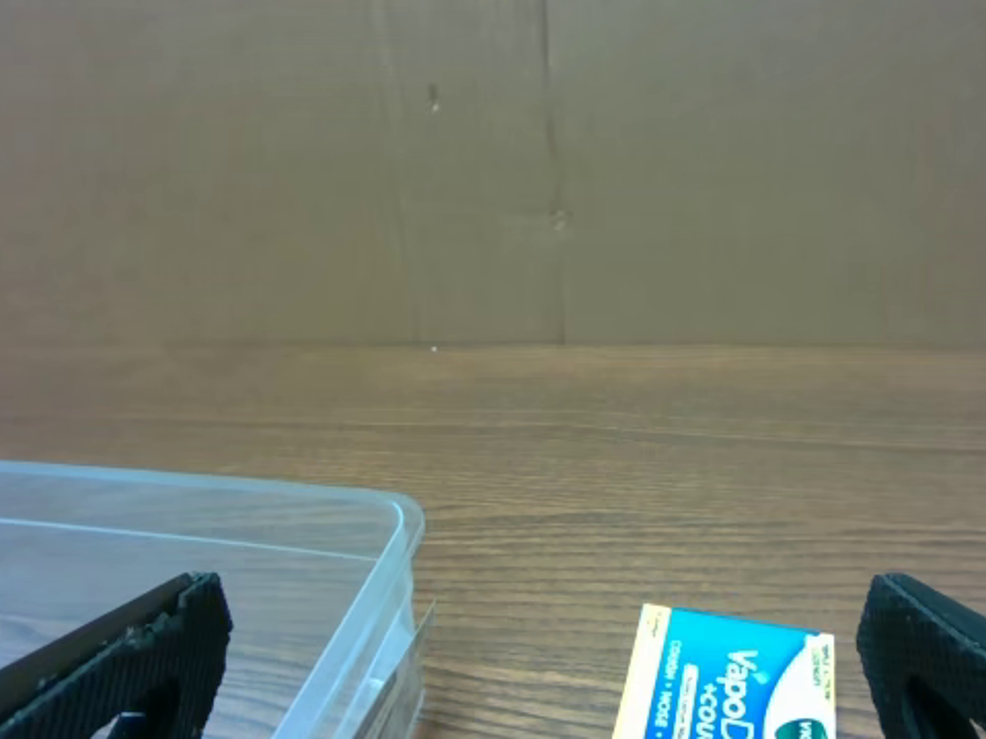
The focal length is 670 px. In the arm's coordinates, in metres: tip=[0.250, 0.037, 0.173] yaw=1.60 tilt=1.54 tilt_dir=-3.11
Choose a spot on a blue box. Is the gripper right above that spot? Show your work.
Blue box: at (726, 678)
Going straight down, the gripper lands: below the picture
Error right in the picture ≈ 0.064 m
Error up in the picture ≈ 0.114 m
Picture right, in the arm's axes = (cos(yaw), sin(yaw)) = (cos(1.60), sin(1.60)) = (-0.029, 1.000)
Picture up, in the arm's axes = (-sin(yaw), cos(yaw)) = (-1.000, -0.029)
Move = error right × picture right + error up × picture up = 0.064 × (-0.029, 1.000) + 0.114 × (-1.000, -0.029) = (-0.116, 0.061) m
New position = tip + move = (0.250, 0.037) + (-0.116, 0.061) = (0.134, 0.098) m
Length of the move = √((-0.116)² + 0.061²) = 0.131 m
Lined up (within 0.02 m)? 0.131 ≥ 0.02, so no
